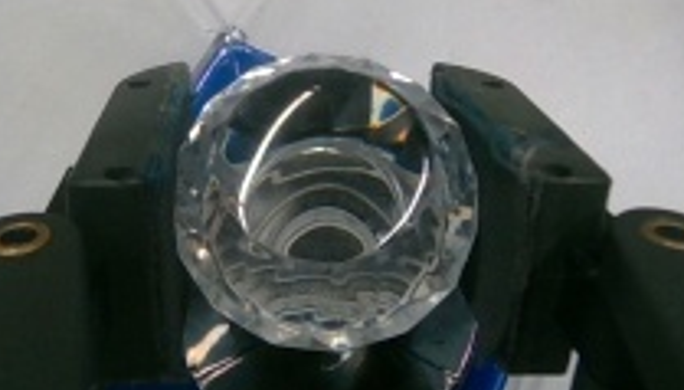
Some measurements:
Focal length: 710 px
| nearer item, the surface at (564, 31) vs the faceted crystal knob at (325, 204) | faceted crystal knob at (325, 204) |
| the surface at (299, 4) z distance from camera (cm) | 18.2 |
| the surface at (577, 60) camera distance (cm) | 17.7 |
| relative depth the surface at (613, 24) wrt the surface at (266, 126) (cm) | 7.8 |
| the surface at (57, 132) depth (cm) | 16.5 |
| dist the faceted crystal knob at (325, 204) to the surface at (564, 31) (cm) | 10.6 |
